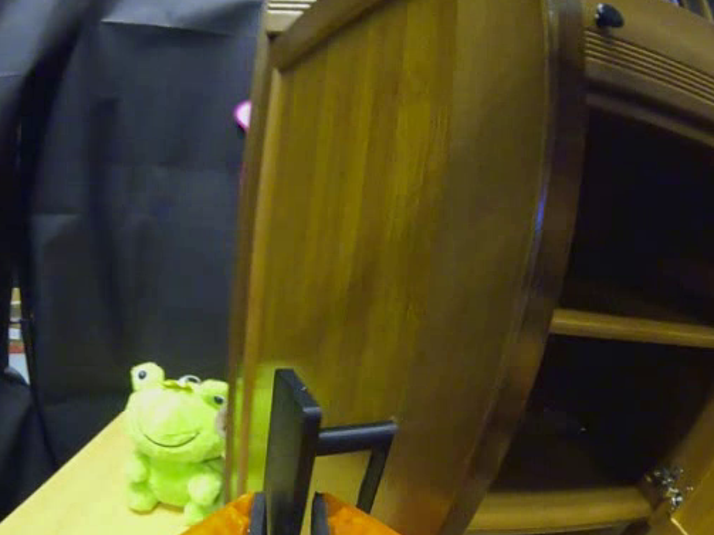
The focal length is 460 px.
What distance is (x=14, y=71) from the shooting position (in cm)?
47.2

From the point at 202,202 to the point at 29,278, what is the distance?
0.326 m

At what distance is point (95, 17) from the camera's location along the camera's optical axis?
555 millimetres

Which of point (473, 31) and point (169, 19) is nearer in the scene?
point (473, 31)

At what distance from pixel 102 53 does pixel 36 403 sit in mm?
711

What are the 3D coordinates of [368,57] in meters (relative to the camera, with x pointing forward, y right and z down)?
(0.159, 0.007, -0.092)

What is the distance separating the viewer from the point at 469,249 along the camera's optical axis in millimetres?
107

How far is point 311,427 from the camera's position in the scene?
10.4cm

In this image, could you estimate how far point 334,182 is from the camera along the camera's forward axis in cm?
18.9

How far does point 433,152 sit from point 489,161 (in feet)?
0.095

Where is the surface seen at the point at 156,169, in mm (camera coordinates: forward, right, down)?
(661, -314, -183)

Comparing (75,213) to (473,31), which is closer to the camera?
(473,31)

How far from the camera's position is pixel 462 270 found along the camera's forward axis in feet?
0.359

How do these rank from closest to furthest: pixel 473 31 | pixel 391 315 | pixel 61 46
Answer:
pixel 473 31
pixel 391 315
pixel 61 46

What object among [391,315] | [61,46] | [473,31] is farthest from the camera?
[61,46]

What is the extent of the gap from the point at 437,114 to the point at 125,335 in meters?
0.732

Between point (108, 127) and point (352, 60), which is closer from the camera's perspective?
point (352, 60)

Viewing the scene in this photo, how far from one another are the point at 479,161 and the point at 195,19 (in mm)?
752

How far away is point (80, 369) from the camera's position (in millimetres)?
668

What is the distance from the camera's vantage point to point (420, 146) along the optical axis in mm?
132

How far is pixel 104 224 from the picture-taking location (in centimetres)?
64.3

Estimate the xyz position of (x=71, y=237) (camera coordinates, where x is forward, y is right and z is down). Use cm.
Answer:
(61.7, -44.8, -6.1)

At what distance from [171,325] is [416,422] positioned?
0.688 metres
